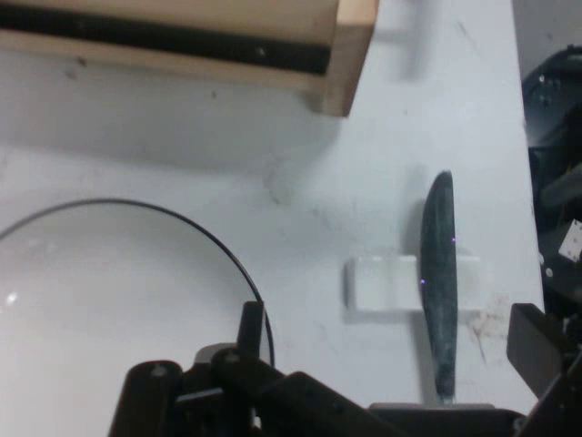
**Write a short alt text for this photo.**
A robot gripper hovers over a white table with household items on it.

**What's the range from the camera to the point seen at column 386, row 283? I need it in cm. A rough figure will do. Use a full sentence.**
From the lens, the point seen at column 386, row 283 is about 29 cm away.

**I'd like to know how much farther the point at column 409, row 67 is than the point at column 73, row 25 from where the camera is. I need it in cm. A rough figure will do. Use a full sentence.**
Behind the point at column 73, row 25, at a greater camera distance, sits the point at column 409, row 67, by 6 cm.

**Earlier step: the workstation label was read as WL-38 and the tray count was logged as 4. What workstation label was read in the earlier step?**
WL-38

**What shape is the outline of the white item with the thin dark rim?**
Round, partly out of view

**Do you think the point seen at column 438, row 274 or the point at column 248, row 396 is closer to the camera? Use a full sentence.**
The point seen at column 438, row 274 and the point at column 248, row 396 differ in depth, and the closer of them is the point at column 248, row 396.

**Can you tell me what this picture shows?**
It shows a white tabletop with a dark-rimmed white dish, a slim dark utensil-like object lying across a pale block, part of a wooden frame, and black gripper parts along the bottom.

